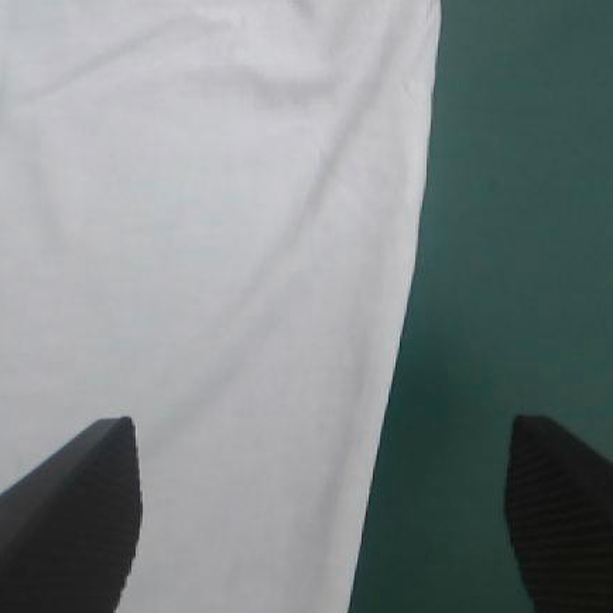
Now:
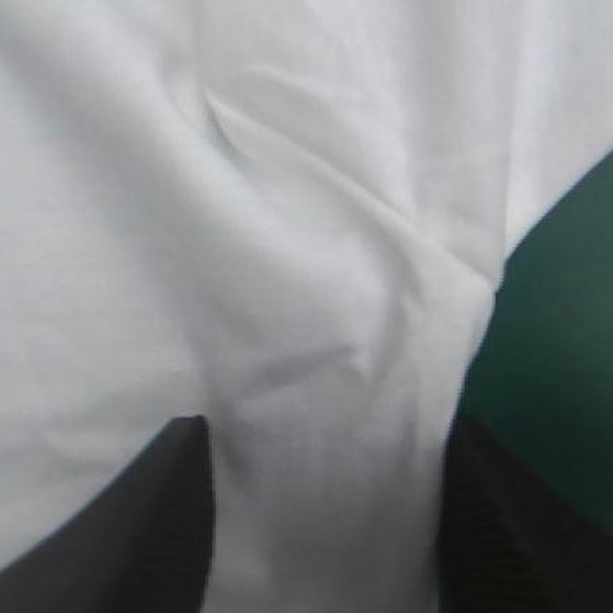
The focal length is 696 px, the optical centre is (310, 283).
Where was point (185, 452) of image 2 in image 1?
on the gripper
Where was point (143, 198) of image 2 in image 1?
out of view
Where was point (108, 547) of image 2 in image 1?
on the gripper
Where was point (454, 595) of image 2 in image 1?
on the gripper
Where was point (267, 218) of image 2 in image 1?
out of view
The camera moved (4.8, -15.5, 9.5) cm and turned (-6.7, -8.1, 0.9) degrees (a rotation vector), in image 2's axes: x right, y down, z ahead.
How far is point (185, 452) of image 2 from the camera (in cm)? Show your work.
In image 1: it moves with the camera, so can't triangulate
Depth ≈ 10.3 cm
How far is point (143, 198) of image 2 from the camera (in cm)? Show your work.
In image 1: out of view, so can't triangulate
Depth ≈ 14.2 cm
